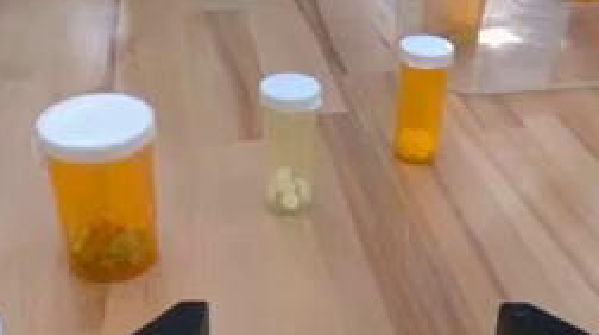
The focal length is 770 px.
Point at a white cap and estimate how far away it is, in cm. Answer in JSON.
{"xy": [96, 127], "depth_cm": 29.9}
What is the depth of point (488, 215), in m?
0.371
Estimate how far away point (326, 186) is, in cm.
39.1
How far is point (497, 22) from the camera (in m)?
0.460
